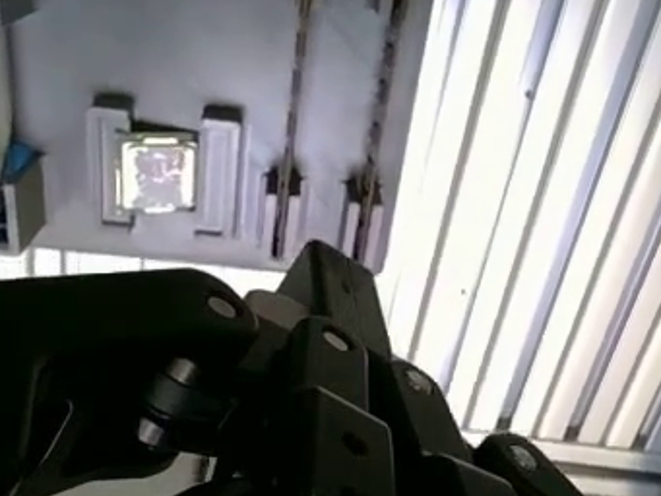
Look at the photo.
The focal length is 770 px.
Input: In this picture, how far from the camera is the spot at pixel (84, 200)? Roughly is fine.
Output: About 347 millimetres
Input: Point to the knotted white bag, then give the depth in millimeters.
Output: I can't spot any knotted white bag.
